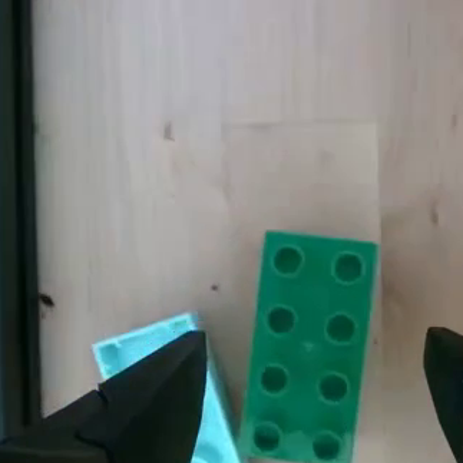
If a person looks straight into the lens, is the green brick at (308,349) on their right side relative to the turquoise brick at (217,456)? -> no
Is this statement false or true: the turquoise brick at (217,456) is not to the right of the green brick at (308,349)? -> true
